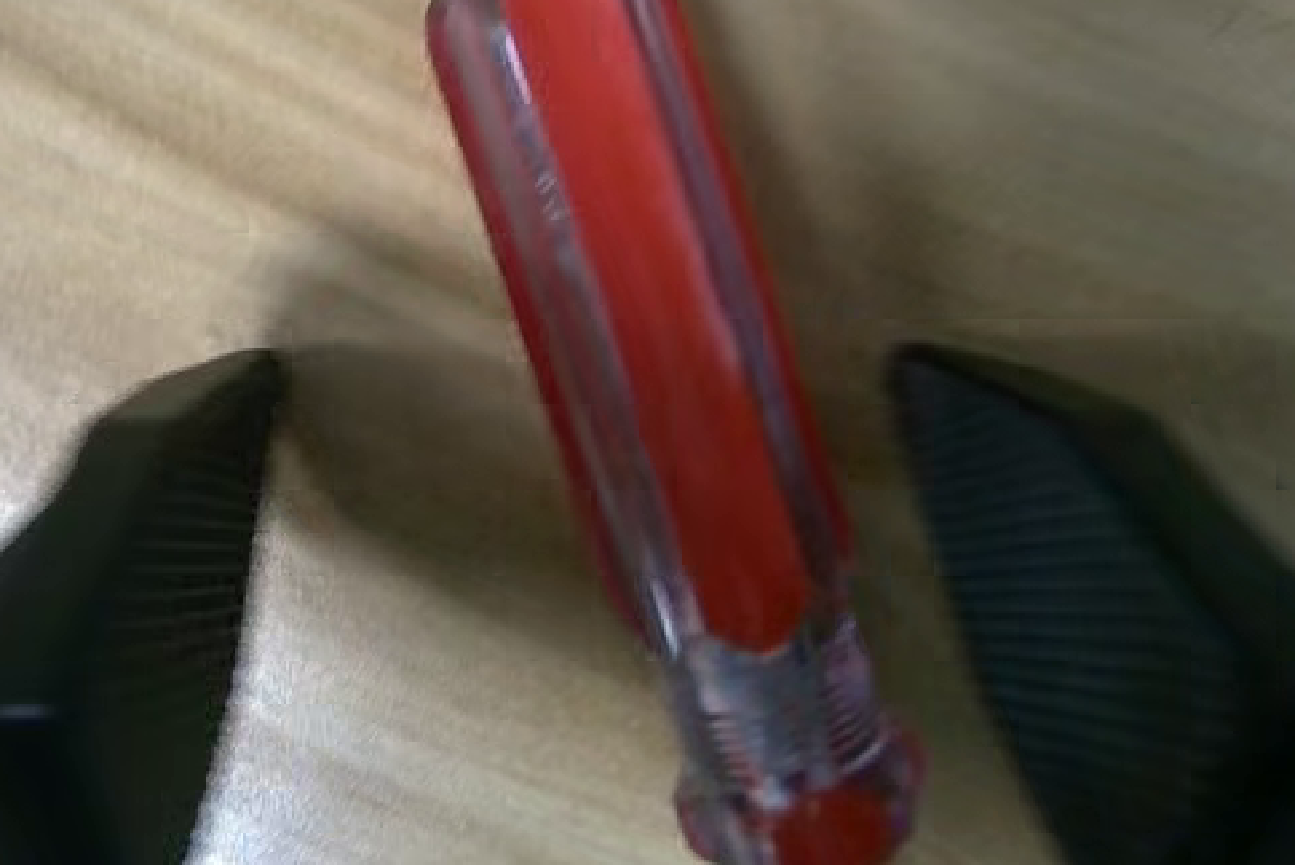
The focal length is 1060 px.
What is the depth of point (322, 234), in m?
0.11
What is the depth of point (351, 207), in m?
0.11
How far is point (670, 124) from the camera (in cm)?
8.7
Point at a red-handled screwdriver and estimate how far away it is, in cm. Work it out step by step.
Location: (640, 330)
Edges: (562, 455), (799, 378)
Apparent size = √((799 - 562)² + (455 - 378)²) = 249 px
True size ≈ 2.1 cm
Distance = focal length × true size / apparent size = 1060 × 2.1 / 249 = 8.9 cm
